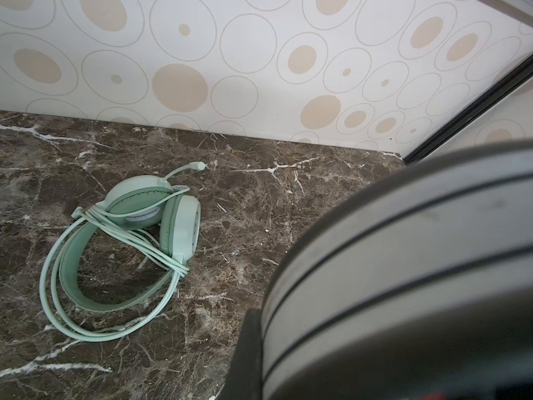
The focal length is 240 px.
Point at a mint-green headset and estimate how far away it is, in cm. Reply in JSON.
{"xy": [144, 201], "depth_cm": 34.8}
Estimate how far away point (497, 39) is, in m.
0.506
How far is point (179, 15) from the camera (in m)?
0.372
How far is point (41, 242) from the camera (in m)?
0.359
